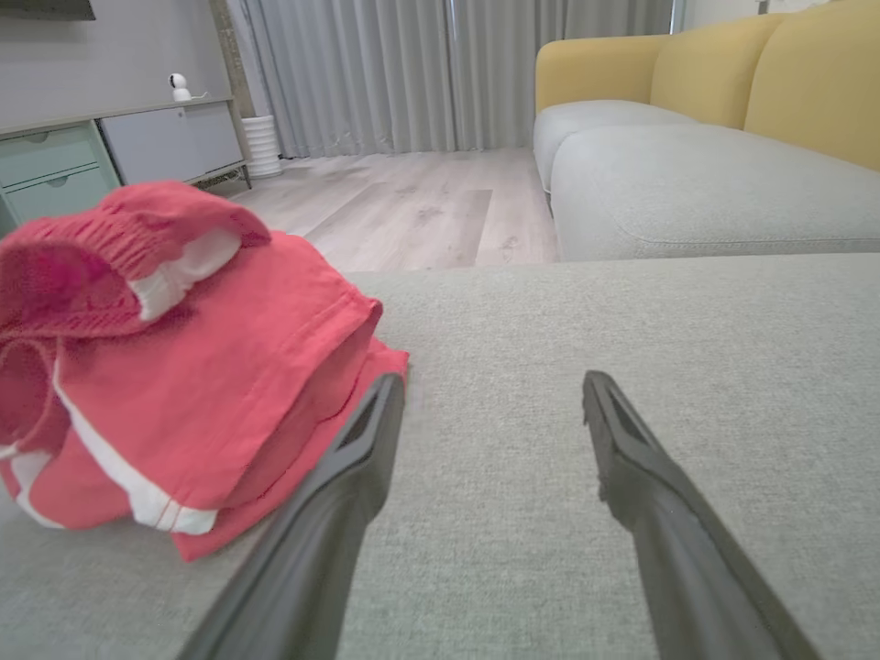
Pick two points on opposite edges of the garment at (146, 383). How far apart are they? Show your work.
Real size: about 15.7 cm
Edge pixels: (42, 523), (263, 227)
Size in the image = sqrt((263 - 42)^2 + (523 - 227)^2) = 369 px
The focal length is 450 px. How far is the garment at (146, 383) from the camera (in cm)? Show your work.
Distance = focal length * real size / size in the image = 450 * 15.7 / 369 = 19.1 cm
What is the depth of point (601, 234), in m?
0.705
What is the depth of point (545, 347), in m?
0.280
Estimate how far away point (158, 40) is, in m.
2.293
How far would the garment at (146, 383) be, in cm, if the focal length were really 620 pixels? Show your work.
Distance = focal length * real size / size in the image = 620 * 15.7 / 369 = 26.4 cm
